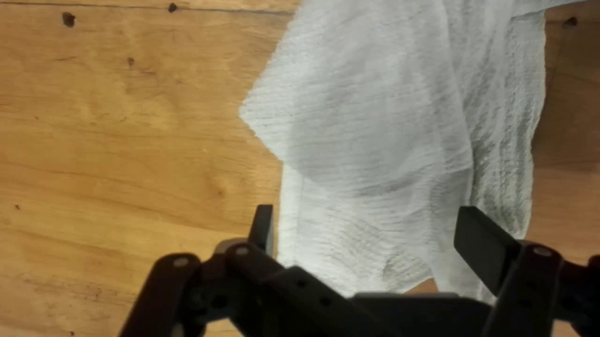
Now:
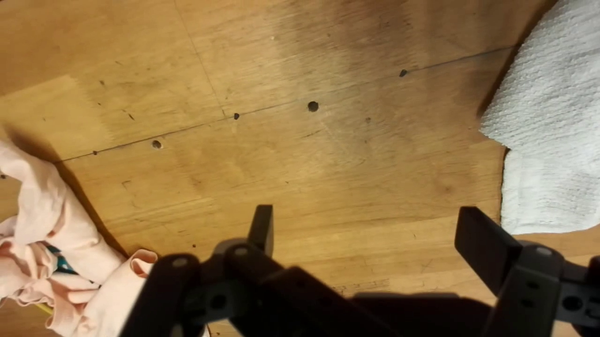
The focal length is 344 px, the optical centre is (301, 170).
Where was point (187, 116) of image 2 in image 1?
out of view
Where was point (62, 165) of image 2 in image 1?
out of view
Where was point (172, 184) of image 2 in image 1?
out of view
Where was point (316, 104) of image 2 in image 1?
[71, 17]
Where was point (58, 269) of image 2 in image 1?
out of view
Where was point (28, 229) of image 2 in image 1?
out of view
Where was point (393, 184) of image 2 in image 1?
[157, 164]
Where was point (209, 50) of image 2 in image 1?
out of view
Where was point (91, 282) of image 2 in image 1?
out of view
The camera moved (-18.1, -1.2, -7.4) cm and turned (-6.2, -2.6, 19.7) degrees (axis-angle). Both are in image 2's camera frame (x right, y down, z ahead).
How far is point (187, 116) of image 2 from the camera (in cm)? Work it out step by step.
Same point in image 1: out of view, so can't triangulate
Depth ≈ 31.6 cm
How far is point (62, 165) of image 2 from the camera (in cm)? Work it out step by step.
Same point in image 1: out of view, so can't triangulate
Depth ≈ 36.5 cm
